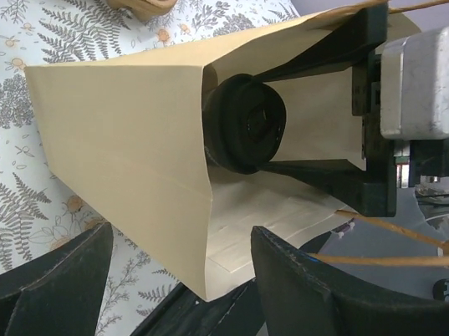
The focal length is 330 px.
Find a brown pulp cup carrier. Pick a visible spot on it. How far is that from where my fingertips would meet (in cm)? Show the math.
Where the fingertips would meet: at (180, 231), depth ≈ 14.9 cm
Brown pulp cup carrier: at (148, 2), depth ≈ 41.0 cm
Forward = object depth − fingertip depth = 41.0 − 14.9 = 26.1 cm
Right of the fingertips ≈ -4.3 cm
Down from the fingertips ≈ -25.6 cm
Straight-line distance = √(forward² + right² + down²) = √(26.1² + (-4.3)² + (-25.6)²) = 36.8 cm
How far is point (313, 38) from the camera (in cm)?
21.9
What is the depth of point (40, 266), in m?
0.092
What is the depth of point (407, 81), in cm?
13.1
